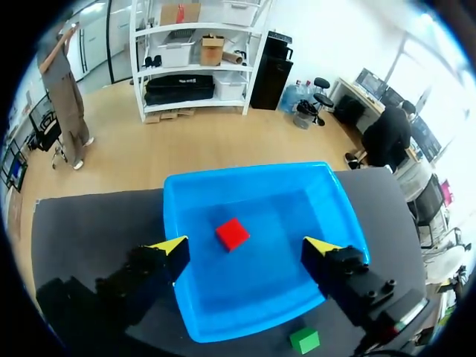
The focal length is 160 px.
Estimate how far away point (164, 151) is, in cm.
113.6
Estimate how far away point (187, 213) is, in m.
0.20
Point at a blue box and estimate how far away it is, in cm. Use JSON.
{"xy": [327, 223], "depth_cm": 21.5}
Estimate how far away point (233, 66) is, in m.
1.08
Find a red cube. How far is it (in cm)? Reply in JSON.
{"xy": [231, 233], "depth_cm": 17.1}
